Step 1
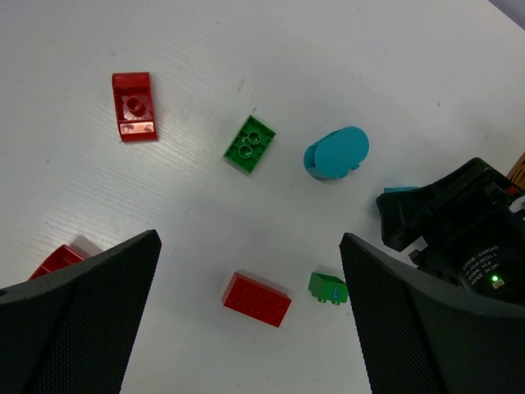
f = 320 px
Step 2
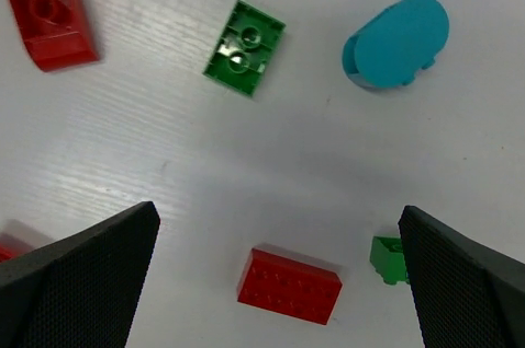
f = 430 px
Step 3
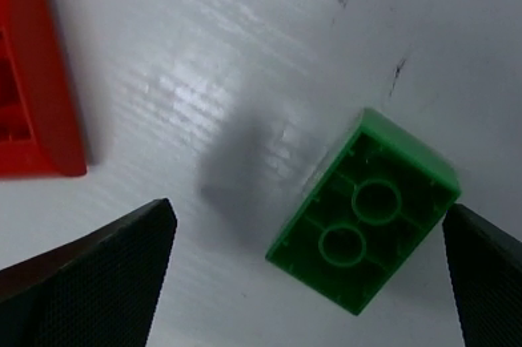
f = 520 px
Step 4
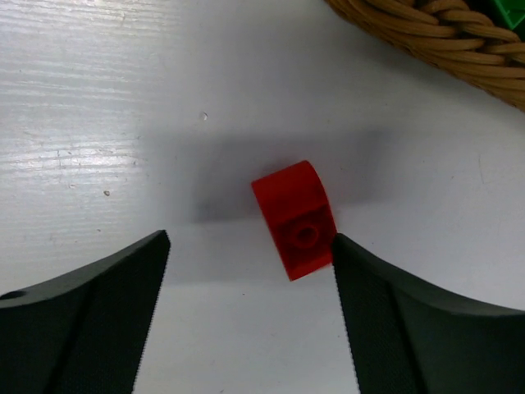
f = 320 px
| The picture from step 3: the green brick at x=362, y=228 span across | 32 millimetres |
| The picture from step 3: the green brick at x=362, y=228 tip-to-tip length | 50 millimetres |
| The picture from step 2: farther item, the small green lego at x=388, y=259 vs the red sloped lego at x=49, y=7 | The small green lego |
